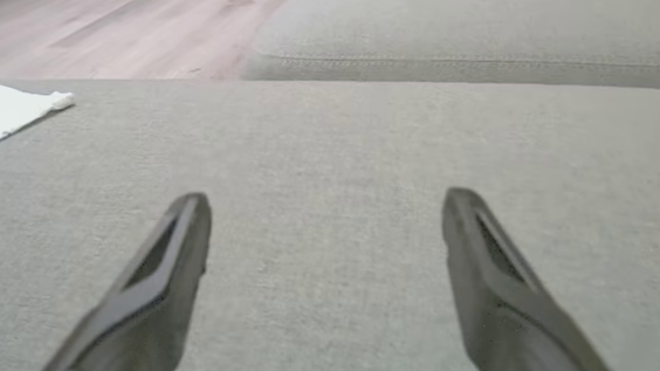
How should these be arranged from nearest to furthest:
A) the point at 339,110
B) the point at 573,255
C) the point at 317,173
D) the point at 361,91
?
the point at 573,255, the point at 317,173, the point at 339,110, the point at 361,91

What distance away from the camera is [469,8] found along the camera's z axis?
650 mm

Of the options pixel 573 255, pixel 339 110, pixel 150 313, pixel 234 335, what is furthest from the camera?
pixel 339 110

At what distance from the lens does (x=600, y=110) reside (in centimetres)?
38.2

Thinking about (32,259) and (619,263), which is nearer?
(619,263)

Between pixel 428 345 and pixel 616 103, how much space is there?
0.262 metres

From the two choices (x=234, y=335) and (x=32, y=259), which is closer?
(x=234, y=335)

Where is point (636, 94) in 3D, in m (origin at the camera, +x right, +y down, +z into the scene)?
(0.218, -0.065, 0.411)

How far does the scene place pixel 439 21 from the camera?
637mm

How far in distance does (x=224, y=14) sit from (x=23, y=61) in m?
0.664

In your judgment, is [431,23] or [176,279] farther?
[431,23]

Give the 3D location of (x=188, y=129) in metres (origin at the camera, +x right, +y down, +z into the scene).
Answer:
(-0.093, -0.037, 0.377)

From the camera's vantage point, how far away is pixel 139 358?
0.256ft

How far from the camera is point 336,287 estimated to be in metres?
0.241

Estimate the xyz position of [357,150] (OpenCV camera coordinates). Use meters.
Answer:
(0.016, -0.020, 0.333)

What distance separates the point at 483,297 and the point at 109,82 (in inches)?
18.42

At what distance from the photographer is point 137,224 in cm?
28.5

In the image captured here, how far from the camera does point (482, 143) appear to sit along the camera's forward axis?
33.6 cm

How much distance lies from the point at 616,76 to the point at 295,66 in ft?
1.075

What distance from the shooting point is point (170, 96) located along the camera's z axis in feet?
1.449

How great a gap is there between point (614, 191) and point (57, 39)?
1959mm

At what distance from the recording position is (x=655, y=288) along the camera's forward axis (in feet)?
0.765

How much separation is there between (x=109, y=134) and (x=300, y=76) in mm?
297
